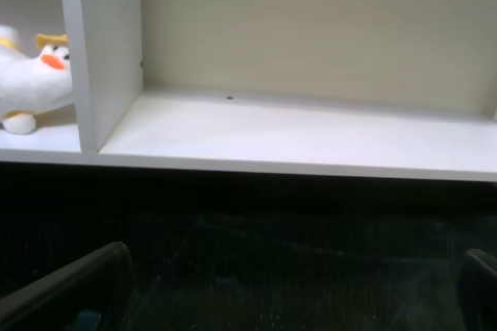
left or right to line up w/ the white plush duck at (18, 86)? left
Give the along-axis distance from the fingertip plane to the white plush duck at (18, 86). roughly 0.205 m
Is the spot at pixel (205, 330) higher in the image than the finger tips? no
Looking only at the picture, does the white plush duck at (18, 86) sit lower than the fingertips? no
